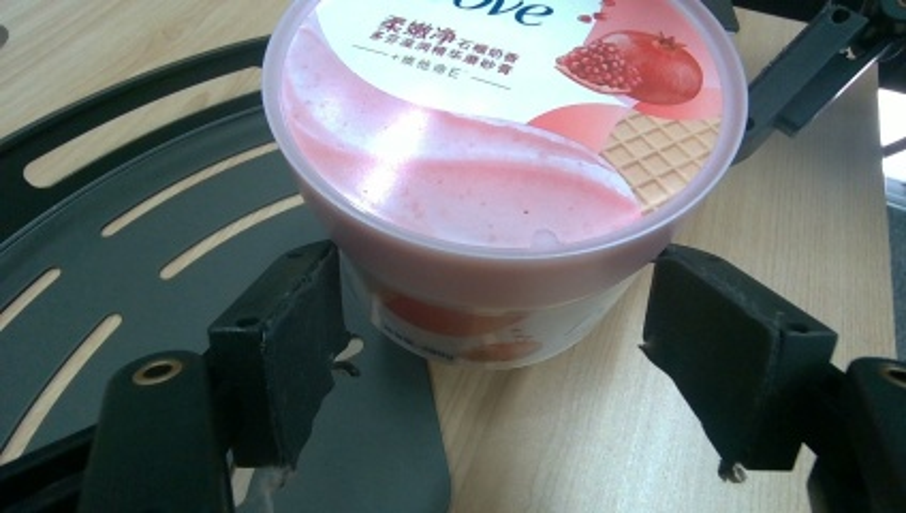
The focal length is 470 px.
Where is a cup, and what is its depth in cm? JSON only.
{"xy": [507, 133], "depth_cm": 7.5}
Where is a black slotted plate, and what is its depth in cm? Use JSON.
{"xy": [372, 462], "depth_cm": 15.6}
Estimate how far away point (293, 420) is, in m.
0.073
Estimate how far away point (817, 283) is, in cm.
19.7
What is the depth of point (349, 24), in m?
0.087
